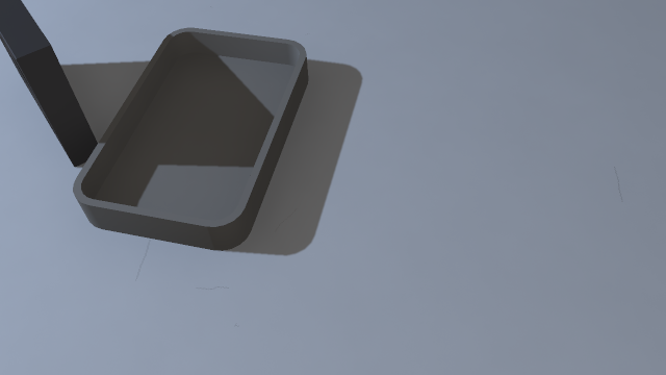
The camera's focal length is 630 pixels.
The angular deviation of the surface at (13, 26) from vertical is 90°.
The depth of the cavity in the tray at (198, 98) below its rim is 0.9 inches.
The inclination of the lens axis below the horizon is 51°.
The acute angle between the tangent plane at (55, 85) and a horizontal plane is 90°.
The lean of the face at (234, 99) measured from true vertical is 90°.
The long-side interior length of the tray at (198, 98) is 6.9 inches.
